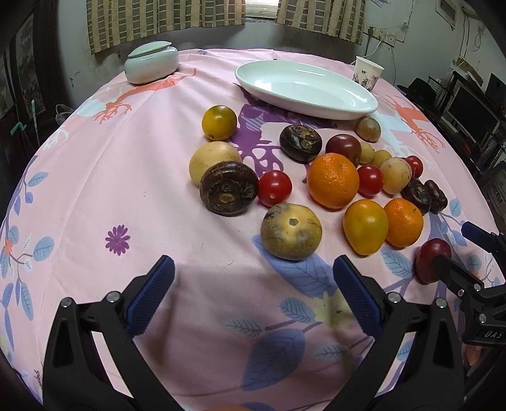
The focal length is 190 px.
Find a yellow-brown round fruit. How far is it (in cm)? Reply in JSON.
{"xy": [291, 231], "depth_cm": 11.7}
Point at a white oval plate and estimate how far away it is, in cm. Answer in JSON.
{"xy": [304, 87], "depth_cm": 31.8}
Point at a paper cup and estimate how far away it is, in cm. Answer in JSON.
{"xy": [366, 72], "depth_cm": 30.7}
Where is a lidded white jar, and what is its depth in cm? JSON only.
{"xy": [151, 61], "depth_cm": 29.6}
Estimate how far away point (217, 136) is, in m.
0.20
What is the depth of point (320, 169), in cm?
14.3
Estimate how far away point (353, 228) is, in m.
0.13
